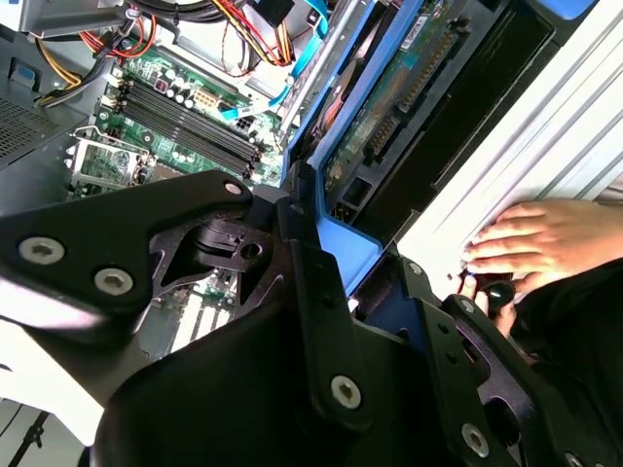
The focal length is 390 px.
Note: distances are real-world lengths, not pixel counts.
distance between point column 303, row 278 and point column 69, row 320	2 in.
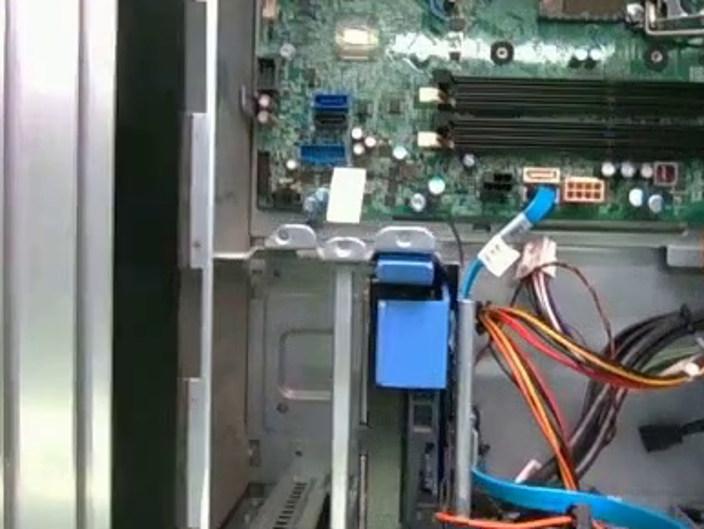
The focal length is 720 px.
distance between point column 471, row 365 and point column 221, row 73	7 in.
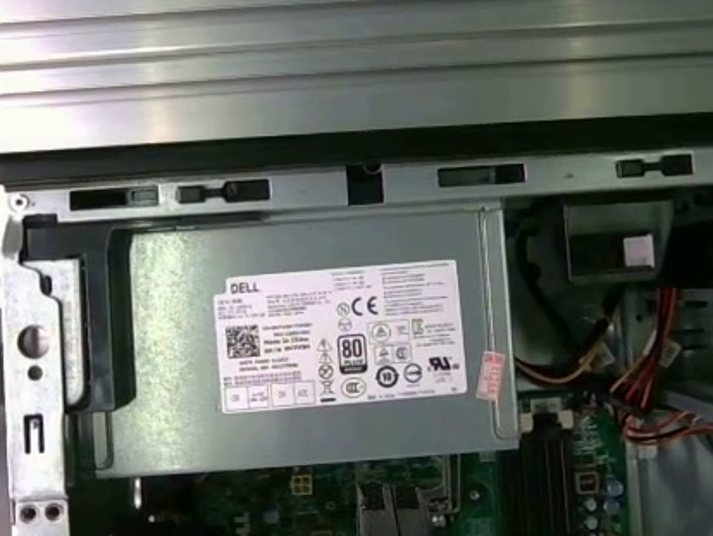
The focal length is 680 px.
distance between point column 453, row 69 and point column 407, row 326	8 in.
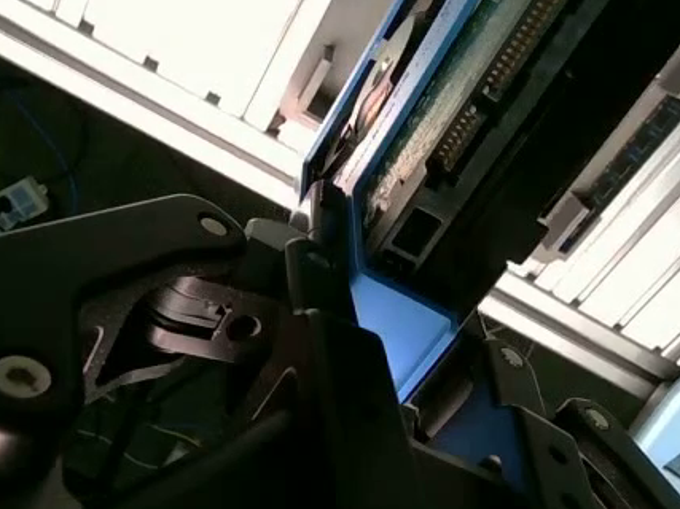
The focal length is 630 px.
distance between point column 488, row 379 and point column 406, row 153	2 in.
